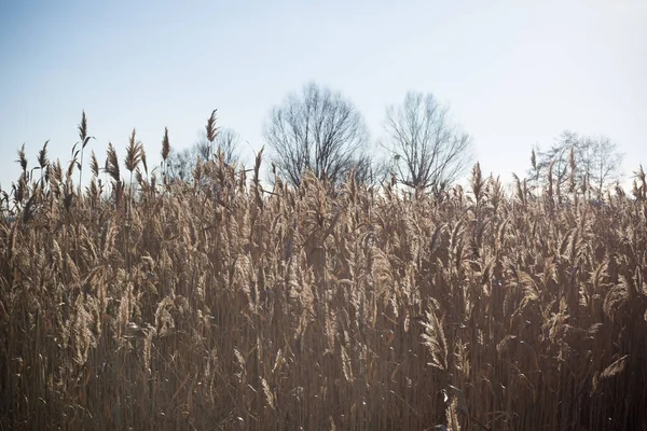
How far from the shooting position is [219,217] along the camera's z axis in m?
3.89

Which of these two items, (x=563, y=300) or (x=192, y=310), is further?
(x=192, y=310)

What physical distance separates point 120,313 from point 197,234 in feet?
4.75

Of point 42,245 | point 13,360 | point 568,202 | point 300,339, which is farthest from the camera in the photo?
point 568,202

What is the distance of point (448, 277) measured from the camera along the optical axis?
266 cm

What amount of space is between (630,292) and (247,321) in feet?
7.34

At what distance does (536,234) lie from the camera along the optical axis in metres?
4.07

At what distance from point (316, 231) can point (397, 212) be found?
132cm

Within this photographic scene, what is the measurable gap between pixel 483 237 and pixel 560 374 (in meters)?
1.02

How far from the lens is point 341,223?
365 centimetres

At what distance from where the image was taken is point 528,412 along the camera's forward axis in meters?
2.73

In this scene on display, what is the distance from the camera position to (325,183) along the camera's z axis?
5570 millimetres

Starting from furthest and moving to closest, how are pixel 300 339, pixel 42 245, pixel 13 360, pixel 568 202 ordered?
1. pixel 568 202
2. pixel 42 245
3. pixel 13 360
4. pixel 300 339

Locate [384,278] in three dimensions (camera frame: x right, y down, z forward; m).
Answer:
(0.31, 0.32, 2.69)

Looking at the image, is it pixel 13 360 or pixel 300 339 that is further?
pixel 13 360

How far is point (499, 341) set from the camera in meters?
2.92

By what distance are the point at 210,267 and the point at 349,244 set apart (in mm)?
944

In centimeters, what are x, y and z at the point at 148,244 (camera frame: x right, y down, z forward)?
(-147, 24, 440)

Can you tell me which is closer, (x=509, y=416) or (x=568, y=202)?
(x=509, y=416)

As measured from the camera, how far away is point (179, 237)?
4.05 meters

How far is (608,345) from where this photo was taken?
3172mm

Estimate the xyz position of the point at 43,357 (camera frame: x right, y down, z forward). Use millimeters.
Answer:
(-1651, 837, 3104)

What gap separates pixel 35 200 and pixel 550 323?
428 cm
